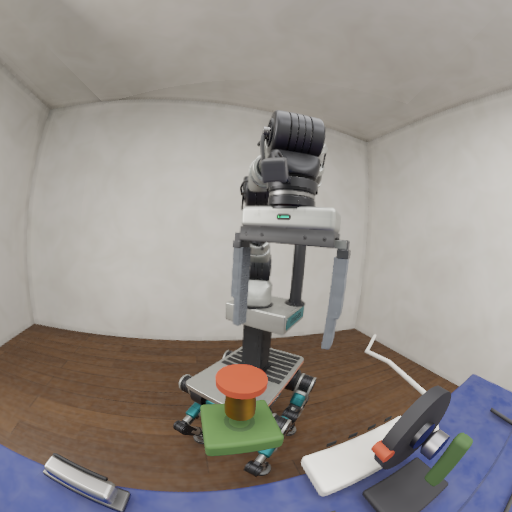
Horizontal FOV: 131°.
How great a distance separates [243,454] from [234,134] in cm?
267.3

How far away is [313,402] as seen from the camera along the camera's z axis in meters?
1.344

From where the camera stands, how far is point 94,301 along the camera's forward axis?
1.910 metres

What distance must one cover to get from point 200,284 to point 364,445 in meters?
2.072

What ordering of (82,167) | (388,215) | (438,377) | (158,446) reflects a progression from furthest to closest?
1. (388,215)
2. (82,167)
3. (438,377)
4. (158,446)

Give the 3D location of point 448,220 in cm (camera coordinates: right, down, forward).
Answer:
(178.7, -33.0, 153.0)

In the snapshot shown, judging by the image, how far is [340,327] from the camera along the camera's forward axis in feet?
8.960

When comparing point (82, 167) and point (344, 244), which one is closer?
point (344, 244)

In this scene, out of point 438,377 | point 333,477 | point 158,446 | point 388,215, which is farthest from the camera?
point 388,215

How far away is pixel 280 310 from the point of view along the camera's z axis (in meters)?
0.848

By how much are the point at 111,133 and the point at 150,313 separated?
1959 mm

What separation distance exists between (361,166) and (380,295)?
5.507 ft

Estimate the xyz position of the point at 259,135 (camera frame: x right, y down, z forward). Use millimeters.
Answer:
(38, -1312, 2208)

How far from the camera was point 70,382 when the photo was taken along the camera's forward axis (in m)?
1.085

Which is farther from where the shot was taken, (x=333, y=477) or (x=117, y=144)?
(x=117, y=144)

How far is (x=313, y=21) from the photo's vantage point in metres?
0.850

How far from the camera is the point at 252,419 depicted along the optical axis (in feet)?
1.136

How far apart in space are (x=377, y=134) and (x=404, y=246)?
57.93 inches

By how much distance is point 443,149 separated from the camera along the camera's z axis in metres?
1.479

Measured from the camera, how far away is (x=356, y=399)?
52.47 inches

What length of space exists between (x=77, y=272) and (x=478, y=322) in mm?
3802

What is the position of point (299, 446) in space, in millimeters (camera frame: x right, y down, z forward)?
(246, 1076, 932)
